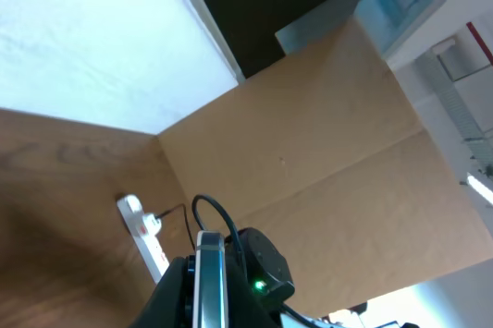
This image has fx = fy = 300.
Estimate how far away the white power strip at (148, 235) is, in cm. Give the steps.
True span ≈ 6.1 cm
Endpoints: (135, 242), (159, 230)
Span in the image = sqrt((159 - 135)^2 + (242 - 230)^2) = 27 px
Depth = focal length * true span / span in the image = 300 * 6.1 / 27 = 67.8 cm
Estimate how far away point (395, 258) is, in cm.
89.1
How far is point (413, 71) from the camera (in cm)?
294.6
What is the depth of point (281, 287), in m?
0.255
